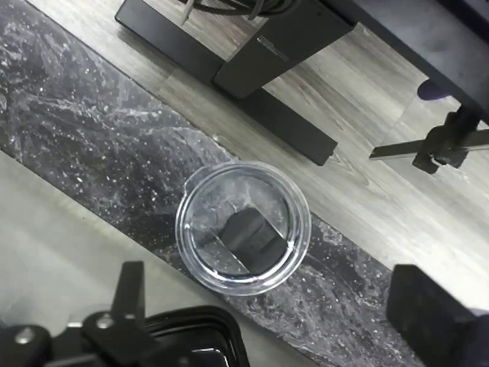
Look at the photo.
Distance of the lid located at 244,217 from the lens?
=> 29.5 cm
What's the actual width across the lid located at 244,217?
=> 8.7 cm
